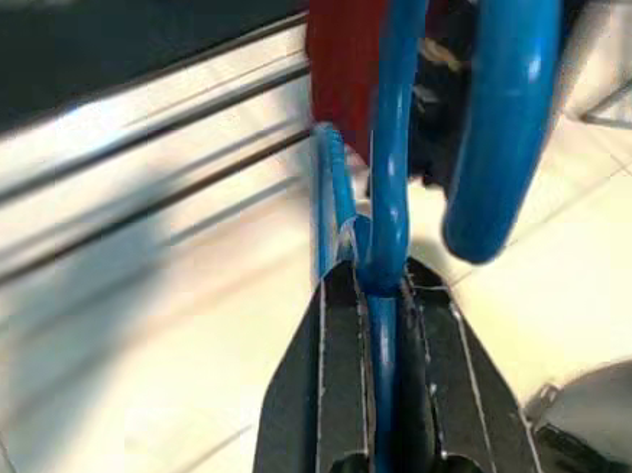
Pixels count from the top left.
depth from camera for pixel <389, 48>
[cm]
Somewhere near 9.2 cm.
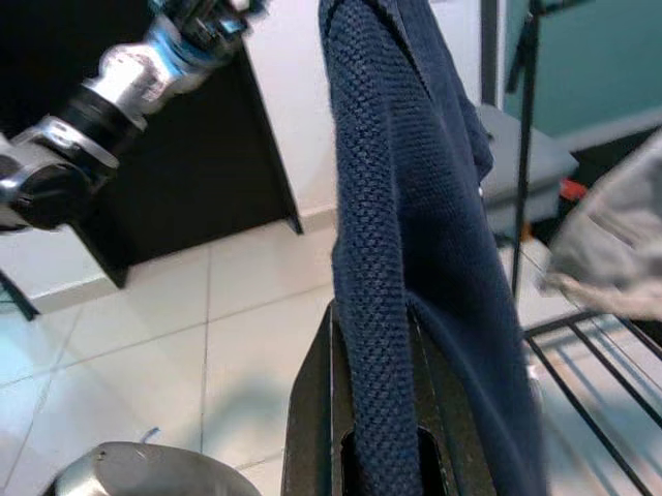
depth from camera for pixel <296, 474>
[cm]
Somewhere near 6.1 cm.
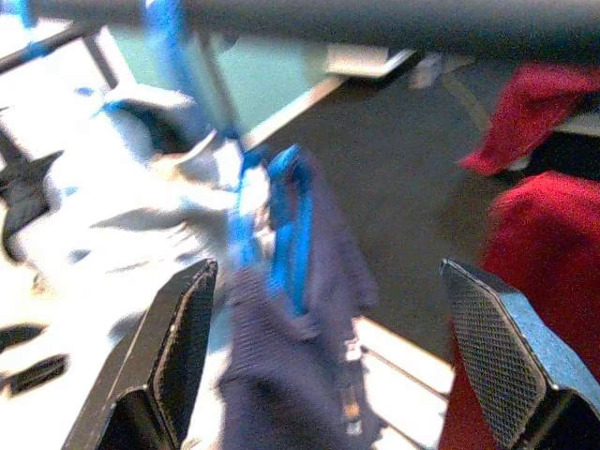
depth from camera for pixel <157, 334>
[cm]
Somewhere near 7.4 cm.
